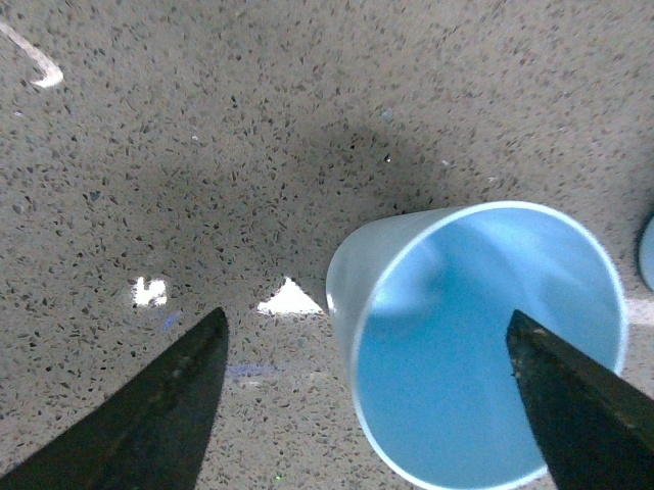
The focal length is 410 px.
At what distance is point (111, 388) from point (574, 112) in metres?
0.240

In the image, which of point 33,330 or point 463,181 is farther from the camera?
point 463,181

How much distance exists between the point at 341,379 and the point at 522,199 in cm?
11.9

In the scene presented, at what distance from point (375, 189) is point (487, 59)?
0.078 meters

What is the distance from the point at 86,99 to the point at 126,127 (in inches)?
0.63

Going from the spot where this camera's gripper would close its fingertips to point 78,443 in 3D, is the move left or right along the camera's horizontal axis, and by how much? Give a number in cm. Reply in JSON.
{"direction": "left", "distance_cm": 4.7}

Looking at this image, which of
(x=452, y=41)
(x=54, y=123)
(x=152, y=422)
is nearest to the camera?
(x=152, y=422)

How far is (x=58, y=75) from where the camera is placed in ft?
0.472

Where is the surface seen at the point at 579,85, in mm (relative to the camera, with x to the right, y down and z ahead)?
(121, -79, 193)

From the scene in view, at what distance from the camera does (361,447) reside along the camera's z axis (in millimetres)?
191

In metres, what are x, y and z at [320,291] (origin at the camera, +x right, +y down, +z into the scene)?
(-0.003, 0.018, 0.177)

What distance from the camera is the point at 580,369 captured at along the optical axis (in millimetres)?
77

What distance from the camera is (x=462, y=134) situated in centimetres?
18.1

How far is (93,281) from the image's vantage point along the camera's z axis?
0.155m

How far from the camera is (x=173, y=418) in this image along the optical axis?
7.2 centimetres

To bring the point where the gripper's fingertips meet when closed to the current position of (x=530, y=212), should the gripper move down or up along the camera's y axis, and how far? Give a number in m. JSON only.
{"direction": "up", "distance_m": 0.028}

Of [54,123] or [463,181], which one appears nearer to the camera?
[54,123]

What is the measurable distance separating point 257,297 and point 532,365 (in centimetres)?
11.1

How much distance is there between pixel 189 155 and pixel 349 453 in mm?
150

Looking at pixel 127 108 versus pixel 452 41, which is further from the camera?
pixel 452 41

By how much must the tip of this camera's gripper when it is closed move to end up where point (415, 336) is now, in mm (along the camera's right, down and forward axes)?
(28, 18, 74)

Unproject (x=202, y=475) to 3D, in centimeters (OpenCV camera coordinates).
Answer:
(-5.4, 9.8, 17.7)

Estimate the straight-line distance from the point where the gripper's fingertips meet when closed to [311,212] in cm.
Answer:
7.9

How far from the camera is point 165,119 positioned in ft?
0.504

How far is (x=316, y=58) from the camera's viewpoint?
16.4cm

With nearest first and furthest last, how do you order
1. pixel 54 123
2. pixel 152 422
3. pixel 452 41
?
1. pixel 152 422
2. pixel 54 123
3. pixel 452 41

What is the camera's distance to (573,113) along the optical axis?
0.635 ft
